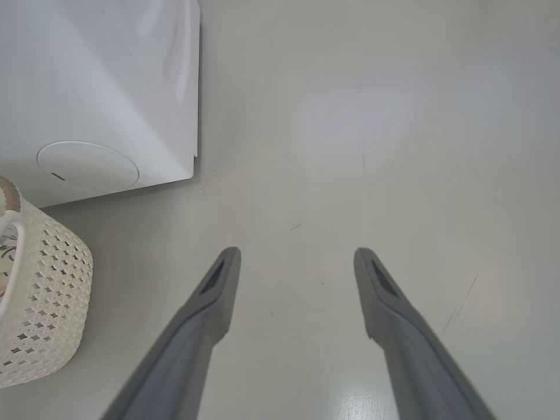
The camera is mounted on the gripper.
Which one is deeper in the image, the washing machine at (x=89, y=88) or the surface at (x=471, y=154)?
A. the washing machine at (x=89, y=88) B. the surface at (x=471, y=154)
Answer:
B.
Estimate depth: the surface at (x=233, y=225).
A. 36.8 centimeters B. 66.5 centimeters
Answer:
A.
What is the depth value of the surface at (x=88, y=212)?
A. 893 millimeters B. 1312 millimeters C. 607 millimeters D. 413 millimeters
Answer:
D.
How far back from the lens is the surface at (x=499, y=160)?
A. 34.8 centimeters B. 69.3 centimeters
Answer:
A.
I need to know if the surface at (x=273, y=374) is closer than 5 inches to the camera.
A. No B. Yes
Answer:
A.
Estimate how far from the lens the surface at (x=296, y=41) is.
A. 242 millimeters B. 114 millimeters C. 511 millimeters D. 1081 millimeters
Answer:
C.
